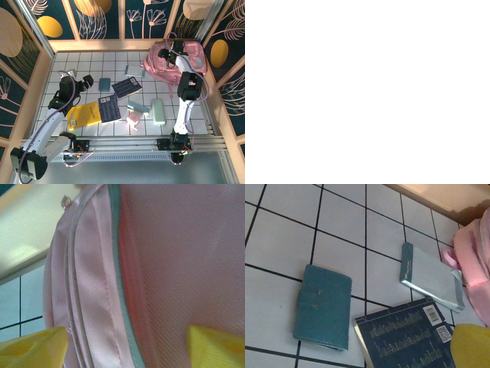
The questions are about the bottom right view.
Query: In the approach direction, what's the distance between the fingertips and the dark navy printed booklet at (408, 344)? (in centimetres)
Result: Roughly 19.9 centimetres.
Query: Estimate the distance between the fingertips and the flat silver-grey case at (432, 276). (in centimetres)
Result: Roughly 42.9 centimetres.
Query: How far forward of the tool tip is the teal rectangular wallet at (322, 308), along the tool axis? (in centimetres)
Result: Roughly 18.8 centimetres.
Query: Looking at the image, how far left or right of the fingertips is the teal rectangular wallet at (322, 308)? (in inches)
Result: Left 0.6 inches.
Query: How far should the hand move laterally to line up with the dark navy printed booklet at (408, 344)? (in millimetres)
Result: Right 113 millimetres.
